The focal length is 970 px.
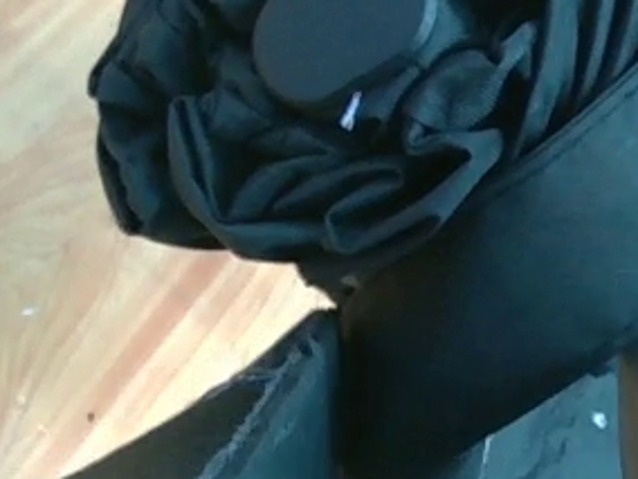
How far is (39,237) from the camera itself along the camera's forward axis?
320mm

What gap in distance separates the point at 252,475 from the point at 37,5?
291mm

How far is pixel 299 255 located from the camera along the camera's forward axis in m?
0.12

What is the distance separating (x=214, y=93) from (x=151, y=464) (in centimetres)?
4.9

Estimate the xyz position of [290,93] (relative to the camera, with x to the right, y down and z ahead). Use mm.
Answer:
(-3, -16, 111)

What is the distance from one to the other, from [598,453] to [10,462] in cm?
28.4

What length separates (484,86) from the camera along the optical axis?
10.7 centimetres

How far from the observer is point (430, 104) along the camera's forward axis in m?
0.11

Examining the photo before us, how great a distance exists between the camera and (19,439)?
295mm

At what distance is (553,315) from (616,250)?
1.1cm

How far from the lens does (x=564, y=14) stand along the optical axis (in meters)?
0.11

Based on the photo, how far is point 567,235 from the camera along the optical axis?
0.381 feet

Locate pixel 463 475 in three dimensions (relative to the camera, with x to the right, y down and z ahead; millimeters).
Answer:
(22, 35, 143)

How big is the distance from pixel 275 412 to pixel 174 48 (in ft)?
0.16

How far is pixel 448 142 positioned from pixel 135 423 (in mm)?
233

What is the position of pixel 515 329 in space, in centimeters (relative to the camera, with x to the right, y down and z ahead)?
(2.5, 1.1, 12.1)

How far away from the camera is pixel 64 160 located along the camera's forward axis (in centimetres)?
33.4

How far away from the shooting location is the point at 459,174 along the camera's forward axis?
110mm
